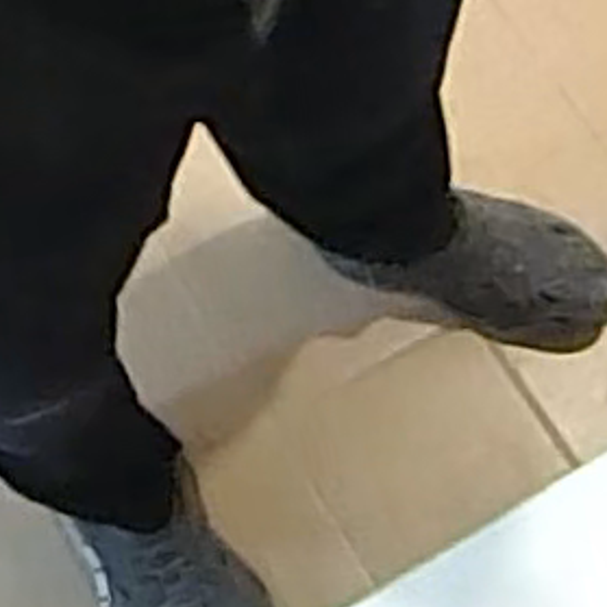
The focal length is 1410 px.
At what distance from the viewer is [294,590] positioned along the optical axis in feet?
3.831

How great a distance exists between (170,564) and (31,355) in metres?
0.494

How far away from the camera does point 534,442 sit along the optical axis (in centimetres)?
121.2

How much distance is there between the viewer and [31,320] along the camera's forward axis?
1.990 feet

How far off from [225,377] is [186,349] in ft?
0.138

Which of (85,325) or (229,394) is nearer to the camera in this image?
(85,325)

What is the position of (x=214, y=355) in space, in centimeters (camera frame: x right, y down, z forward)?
(-7.8, 4.6, 122.8)

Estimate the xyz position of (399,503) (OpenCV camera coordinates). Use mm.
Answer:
(81, 171, 1199)

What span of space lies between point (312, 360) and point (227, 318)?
0.272 ft

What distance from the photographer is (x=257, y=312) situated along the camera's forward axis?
4.079 feet

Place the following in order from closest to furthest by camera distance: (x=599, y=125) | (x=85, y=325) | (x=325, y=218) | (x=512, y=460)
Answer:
1. (x=85, y=325)
2. (x=325, y=218)
3. (x=512, y=460)
4. (x=599, y=125)

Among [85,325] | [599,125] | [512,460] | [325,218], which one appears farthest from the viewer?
[599,125]

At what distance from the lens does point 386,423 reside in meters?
1.224

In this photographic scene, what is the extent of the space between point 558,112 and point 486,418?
0.311 metres

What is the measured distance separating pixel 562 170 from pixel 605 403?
22.6 cm

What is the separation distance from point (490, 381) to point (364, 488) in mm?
145

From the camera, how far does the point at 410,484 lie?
1204mm

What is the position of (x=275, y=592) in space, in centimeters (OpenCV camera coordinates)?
(-2.4, 24.1, 116.6)

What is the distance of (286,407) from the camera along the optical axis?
122.5 cm

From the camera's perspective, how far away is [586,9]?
4.436 feet

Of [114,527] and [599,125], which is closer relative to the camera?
[114,527]

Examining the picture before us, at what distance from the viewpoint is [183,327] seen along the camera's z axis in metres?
1.226

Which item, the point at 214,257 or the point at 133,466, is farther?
the point at 214,257
